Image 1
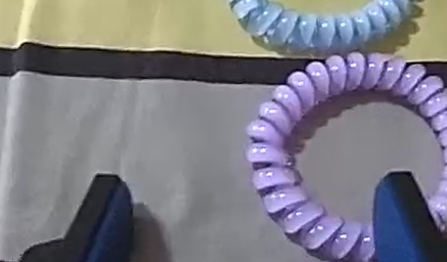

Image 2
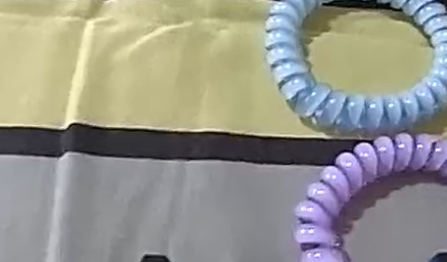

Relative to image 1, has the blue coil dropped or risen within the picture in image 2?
dropped
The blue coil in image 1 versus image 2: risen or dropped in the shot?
risen
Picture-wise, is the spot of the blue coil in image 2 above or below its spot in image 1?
below
